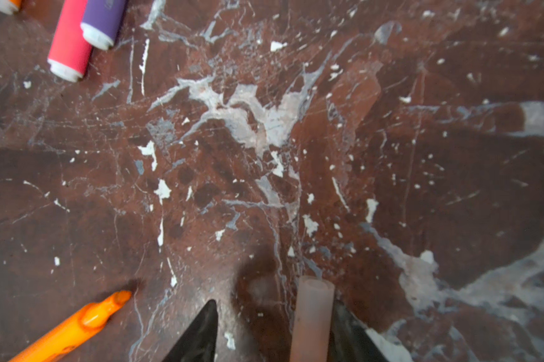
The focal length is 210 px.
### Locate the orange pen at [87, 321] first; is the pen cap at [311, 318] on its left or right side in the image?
Right.

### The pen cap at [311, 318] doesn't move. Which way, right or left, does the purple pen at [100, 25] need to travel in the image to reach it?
Right.

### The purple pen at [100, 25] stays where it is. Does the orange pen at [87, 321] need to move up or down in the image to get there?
Up.

